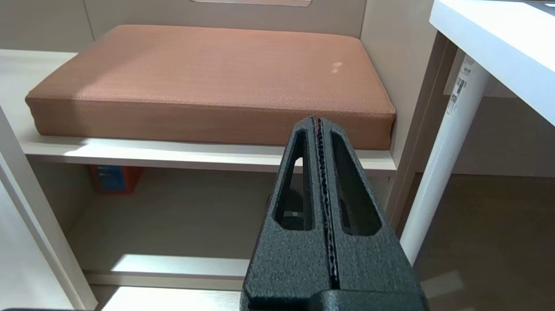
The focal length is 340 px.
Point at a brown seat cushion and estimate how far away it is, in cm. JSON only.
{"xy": [188, 83], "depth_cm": 64.4}
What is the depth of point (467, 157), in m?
1.251
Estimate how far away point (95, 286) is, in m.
0.814
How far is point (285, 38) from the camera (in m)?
0.880
